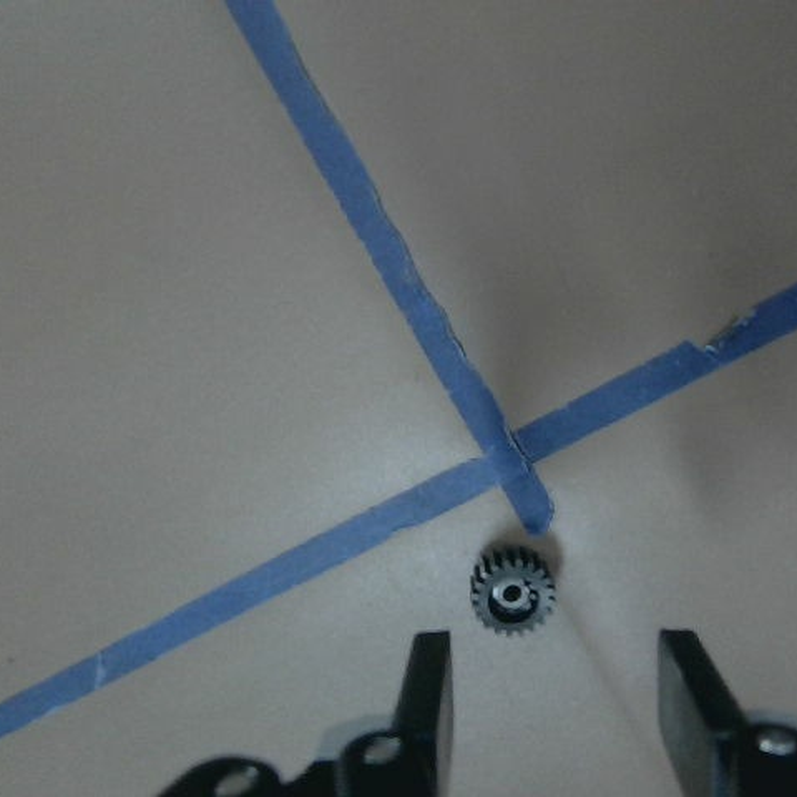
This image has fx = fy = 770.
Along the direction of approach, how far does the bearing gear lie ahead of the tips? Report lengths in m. about 0.073 m
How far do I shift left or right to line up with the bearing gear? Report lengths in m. left 0.007 m
